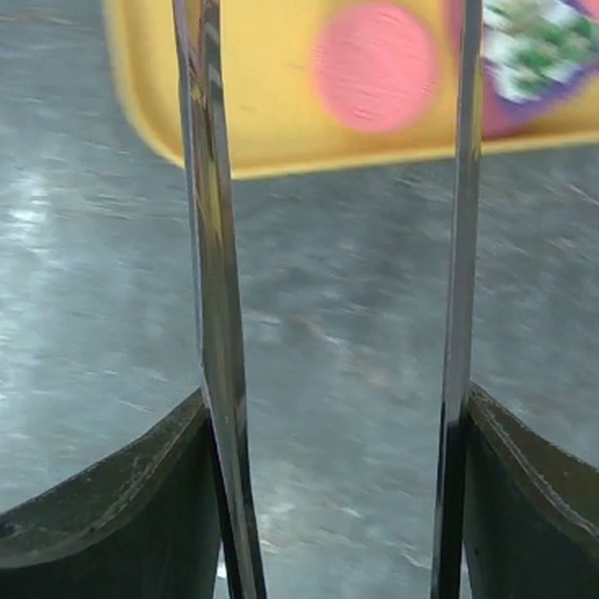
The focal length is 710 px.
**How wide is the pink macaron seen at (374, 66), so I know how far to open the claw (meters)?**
about 0.043 m

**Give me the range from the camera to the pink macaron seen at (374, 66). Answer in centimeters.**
about 24.1 cm

